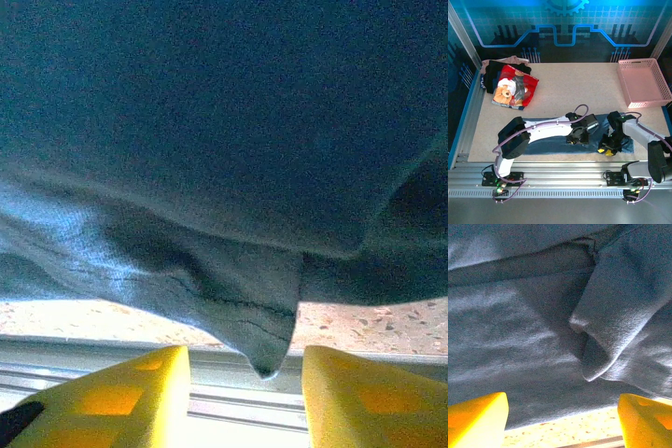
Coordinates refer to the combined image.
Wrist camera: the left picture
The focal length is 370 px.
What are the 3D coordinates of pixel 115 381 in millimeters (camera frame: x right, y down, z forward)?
(-22, 31, 73)

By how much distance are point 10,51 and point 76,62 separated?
0.01 metres

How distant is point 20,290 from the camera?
13.1 centimetres

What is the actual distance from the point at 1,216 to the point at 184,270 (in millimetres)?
47

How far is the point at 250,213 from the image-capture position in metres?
0.07

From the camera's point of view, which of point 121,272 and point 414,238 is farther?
point 121,272

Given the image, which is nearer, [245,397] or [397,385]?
[397,385]

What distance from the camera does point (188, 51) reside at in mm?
57

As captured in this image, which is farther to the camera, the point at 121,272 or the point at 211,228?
the point at 121,272

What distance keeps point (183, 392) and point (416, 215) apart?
70mm

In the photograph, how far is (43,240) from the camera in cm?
9.0

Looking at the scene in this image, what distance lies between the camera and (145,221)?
0.271ft

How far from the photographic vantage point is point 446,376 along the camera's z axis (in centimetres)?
12.4

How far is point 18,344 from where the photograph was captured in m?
0.24

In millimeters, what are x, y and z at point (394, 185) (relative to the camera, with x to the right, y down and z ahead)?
(28, -6, 59)

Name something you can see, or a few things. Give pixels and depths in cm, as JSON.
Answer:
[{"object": "blue shirt", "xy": [220, 187], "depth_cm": 6.6}]

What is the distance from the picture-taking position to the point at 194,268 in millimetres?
87

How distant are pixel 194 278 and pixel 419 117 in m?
0.06
